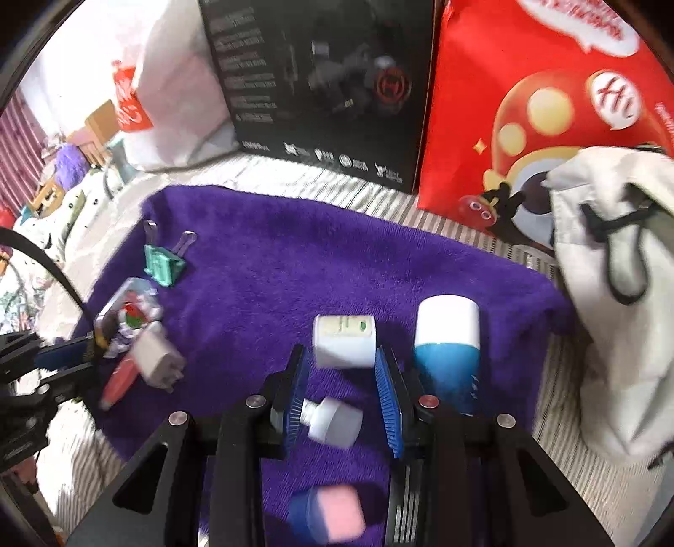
From the viewpoint of this photo, the spot at pixel (414, 391) is 8.5 cm away.
Seen from the camera, the spot at pixel (172, 342) lies at a depth of 15.7 cm.
Between the spot at pixel (175, 433) and the spot at pixel (212, 192), the one more in the foreground is the spot at pixel (175, 433).
